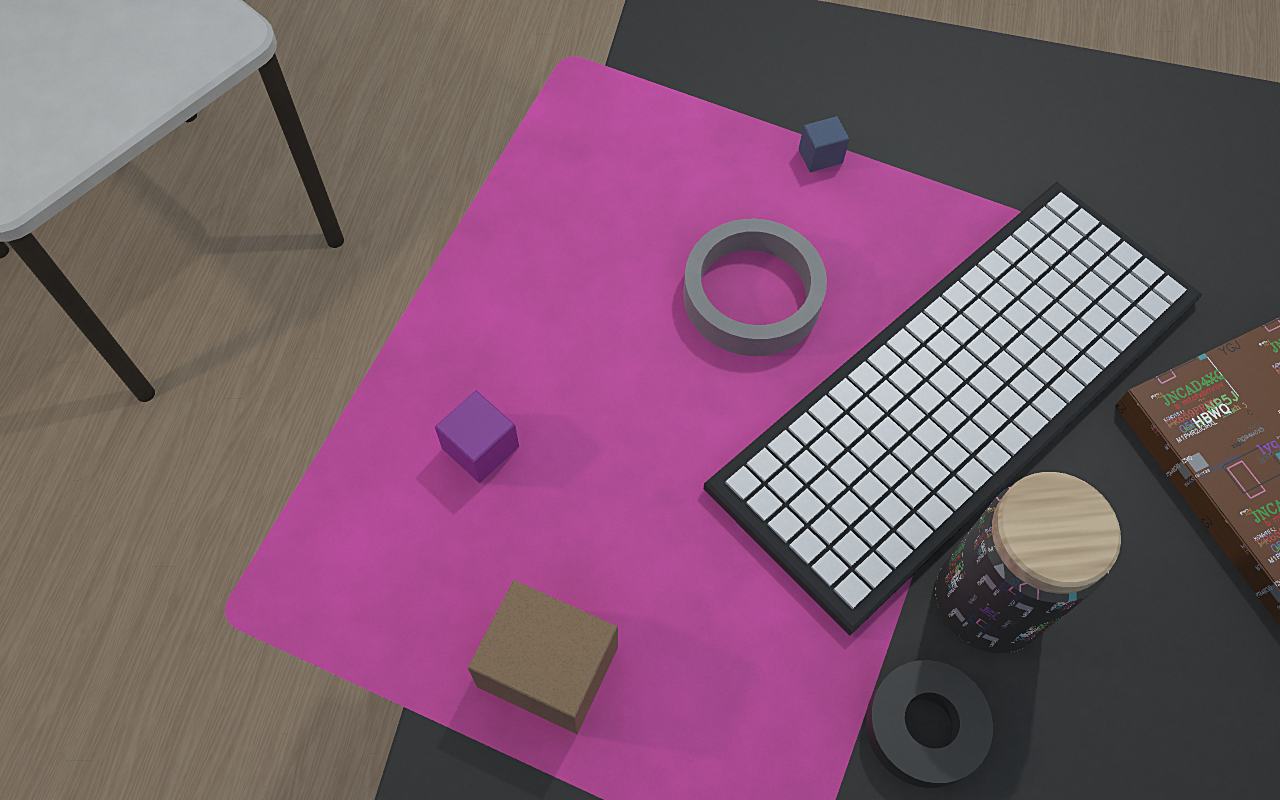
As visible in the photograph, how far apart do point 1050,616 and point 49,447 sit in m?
1.56

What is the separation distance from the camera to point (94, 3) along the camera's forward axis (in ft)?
4.98

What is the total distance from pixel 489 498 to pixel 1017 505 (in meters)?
0.33

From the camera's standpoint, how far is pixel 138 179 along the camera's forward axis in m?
1.96

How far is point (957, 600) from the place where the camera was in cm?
68.5

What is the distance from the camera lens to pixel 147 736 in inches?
61.17

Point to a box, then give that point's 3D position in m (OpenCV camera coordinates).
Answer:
(544, 656), at (-0.054, 0.144, 0.658)

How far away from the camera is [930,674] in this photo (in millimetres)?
688

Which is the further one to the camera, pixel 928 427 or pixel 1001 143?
pixel 1001 143

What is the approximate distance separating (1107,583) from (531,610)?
1.187 ft

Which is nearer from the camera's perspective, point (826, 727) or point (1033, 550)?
point (1033, 550)

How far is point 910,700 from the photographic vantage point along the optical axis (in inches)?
26.82

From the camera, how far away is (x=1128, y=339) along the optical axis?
2.605ft

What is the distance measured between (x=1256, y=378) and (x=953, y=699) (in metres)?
0.31

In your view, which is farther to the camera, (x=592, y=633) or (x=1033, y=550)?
(x=592, y=633)

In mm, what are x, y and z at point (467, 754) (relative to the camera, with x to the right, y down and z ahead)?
(-101, 207, 682)

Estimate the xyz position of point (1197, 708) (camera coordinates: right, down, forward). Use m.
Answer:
(0.334, 0.185, 0.701)

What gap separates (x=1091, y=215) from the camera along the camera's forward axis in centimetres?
84.3
